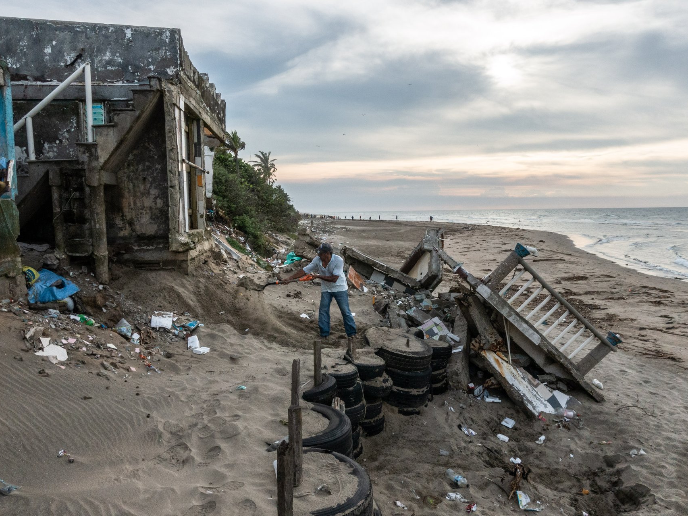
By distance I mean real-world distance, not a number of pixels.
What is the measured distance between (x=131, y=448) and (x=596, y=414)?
579cm

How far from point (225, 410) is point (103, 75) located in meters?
6.26

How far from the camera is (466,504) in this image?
4.19 meters

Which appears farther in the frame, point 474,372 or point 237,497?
point 474,372

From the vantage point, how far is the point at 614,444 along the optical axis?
5.38 metres

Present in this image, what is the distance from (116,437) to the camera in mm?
3723

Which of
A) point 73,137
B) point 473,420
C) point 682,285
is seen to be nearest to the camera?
point 473,420

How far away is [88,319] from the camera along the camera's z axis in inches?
216

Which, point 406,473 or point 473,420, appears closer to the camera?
point 406,473

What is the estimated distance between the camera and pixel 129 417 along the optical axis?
403 centimetres

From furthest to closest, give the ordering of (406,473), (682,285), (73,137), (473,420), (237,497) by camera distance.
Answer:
1. (682,285)
2. (73,137)
3. (473,420)
4. (406,473)
5. (237,497)

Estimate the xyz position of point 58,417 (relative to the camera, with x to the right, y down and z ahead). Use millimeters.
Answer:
(-2478, 1385, 3710)

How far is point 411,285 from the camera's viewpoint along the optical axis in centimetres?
942

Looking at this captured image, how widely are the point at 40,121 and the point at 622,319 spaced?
1295 centimetres

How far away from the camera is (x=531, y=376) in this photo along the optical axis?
21.6 feet

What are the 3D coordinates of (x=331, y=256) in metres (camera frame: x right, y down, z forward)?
(-0.21, -0.02, 6.80)

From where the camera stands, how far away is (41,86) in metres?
7.04

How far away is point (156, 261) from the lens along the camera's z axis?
7.03 meters

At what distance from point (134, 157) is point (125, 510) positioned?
559 centimetres

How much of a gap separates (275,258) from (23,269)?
27.9 feet

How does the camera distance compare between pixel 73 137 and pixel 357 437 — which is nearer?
pixel 357 437

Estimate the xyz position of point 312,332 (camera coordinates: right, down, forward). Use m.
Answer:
(-0.55, 1.29, 7.55)

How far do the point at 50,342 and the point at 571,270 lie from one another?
18.3m
